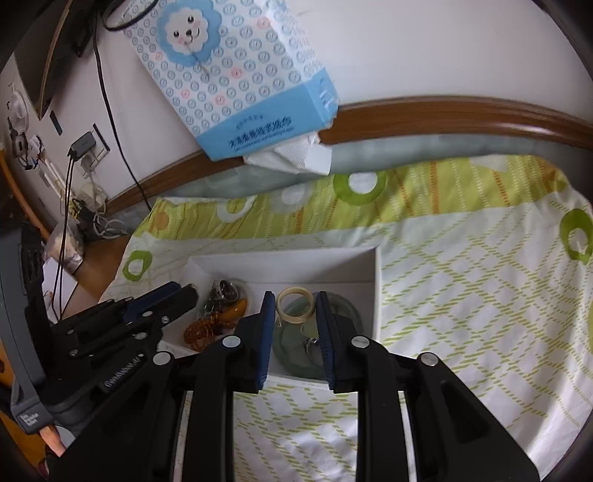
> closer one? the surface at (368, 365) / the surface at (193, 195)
The surface at (368, 365) sits closer.
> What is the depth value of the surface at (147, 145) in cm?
Looks like 34.3 centimetres.
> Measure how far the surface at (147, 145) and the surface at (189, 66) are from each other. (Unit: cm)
The distance is about 26.6 centimetres.
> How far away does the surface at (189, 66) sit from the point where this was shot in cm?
15.2 centimetres, roughly.
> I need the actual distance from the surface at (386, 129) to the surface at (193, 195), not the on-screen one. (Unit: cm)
approx 32.8 centimetres
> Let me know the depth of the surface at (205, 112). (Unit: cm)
19.6 centimetres.
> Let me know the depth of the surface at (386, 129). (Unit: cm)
Maybe 20.4 centimetres.
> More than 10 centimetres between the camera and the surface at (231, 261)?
Yes
